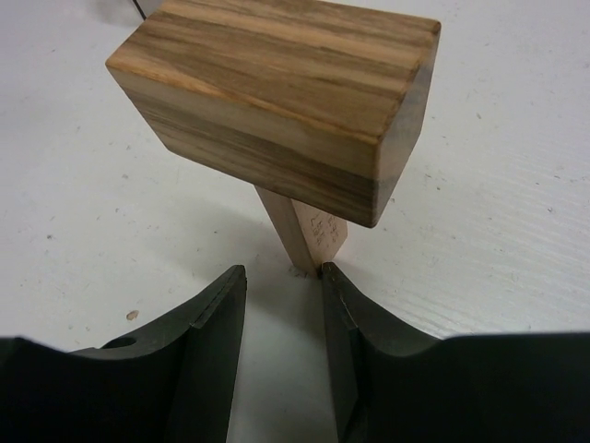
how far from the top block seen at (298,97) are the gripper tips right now From the end effector fingertips to the top block seen at (298,97) it is 98 mm.
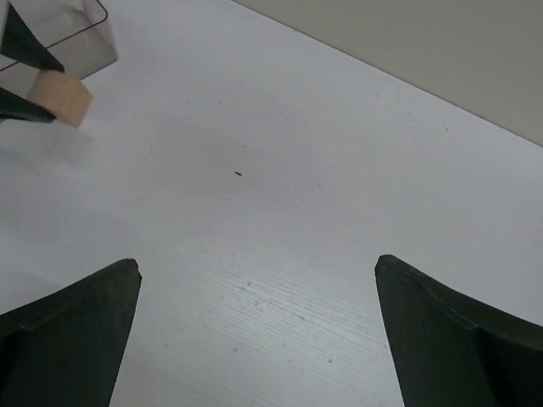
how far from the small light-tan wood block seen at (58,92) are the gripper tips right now From the end effector fingertips to the small light-tan wood block seen at (58,92) it is 238 mm.
